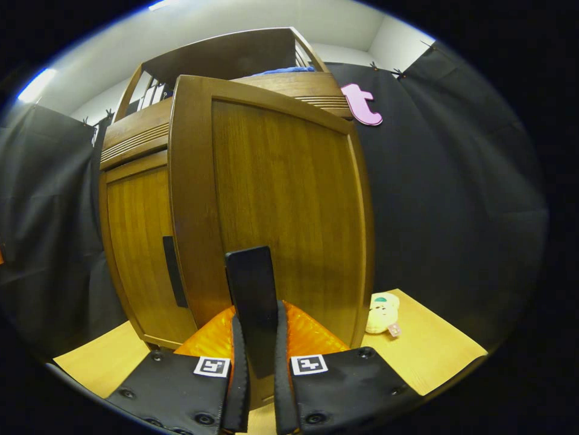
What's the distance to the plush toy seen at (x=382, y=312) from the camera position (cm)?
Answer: 40 centimetres.
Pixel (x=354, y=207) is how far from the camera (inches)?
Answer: Depth: 10 inches.
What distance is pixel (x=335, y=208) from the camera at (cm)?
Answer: Roughly 22 centimetres.
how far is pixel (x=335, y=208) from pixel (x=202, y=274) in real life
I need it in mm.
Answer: The distance is about 164 millimetres.
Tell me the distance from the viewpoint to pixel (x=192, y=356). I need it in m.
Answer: 0.06 metres or so.
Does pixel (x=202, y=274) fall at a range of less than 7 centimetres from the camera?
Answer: No
